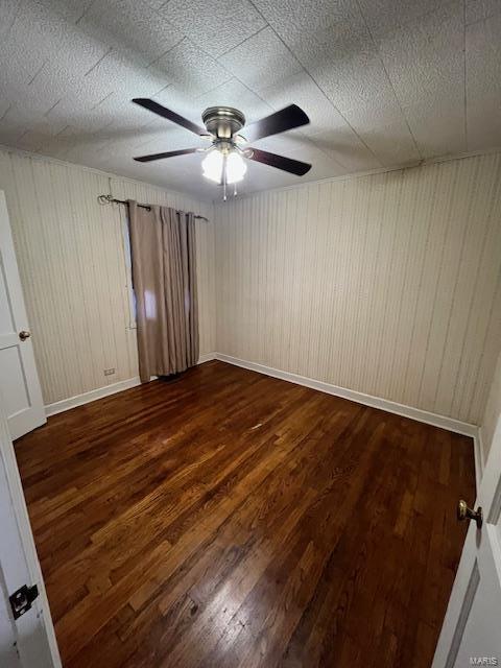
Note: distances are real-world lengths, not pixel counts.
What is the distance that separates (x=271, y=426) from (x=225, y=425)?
0.44 metres

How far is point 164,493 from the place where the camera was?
172 centimetres

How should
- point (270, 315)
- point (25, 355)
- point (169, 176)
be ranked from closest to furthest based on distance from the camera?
1. point (25, 355)
2. point (169, 176)
3. point (270, 315)

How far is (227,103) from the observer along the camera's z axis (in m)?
1.50

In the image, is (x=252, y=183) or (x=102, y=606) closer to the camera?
(x=102, y=606)

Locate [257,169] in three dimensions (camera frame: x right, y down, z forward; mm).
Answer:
(66, -1601, 2533)

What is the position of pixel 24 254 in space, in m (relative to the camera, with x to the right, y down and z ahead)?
(-2.00, -0.71, 2.30)

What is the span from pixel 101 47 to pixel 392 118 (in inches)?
63.6

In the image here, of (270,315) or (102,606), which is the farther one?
(270,315)

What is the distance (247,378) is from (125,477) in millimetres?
1946

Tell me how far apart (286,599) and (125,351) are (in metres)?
2.78

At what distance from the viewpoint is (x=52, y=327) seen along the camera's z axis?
256cm

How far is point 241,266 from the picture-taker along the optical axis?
12.0 feet

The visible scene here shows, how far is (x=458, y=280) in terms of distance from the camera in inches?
88.2

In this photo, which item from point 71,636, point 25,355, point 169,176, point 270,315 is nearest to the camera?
point 71,636

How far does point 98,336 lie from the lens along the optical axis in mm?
2904

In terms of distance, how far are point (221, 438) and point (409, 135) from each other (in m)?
2.72

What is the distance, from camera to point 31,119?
1.70 metres

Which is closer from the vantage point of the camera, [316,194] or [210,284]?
[316,194]

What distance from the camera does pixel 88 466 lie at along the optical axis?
1.95m

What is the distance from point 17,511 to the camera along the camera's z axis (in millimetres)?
547

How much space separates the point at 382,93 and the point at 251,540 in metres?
2.52

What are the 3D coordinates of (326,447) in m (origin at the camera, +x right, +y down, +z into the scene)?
(0.63, 0.95, 2.18)
